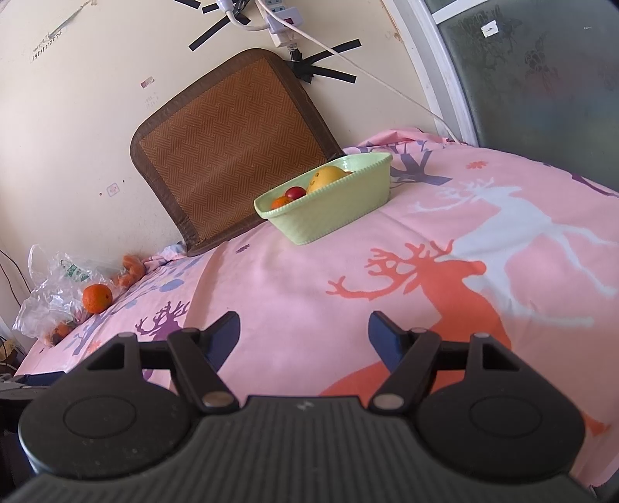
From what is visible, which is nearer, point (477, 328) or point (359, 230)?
point (477, 328)

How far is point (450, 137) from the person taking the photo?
22.19 inches

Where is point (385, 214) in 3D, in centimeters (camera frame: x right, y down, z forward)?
(9.3, -3.7, 31.3)

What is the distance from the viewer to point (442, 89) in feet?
1.68

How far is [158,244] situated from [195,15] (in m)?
0.55

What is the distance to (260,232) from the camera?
1.537ft

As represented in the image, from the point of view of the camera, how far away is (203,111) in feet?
1.73

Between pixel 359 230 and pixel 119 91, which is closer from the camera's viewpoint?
pixel 359 230

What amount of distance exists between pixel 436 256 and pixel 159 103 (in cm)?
61.2

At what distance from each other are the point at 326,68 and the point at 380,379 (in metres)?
0.60

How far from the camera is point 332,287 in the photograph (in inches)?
9.35

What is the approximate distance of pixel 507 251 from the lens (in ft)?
0.56

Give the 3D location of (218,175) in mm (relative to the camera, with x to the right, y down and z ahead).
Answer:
(-176, -153, 578)

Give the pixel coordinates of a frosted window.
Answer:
(542, 69)

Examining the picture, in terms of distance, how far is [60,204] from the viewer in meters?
0.57

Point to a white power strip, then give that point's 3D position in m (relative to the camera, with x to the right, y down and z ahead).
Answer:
[282, 38], at (-0.040, -0.416, 0.465)

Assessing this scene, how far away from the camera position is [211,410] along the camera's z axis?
52 millimetres

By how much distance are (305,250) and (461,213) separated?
0.17m

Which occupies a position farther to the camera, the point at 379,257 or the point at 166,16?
the point at 166,16
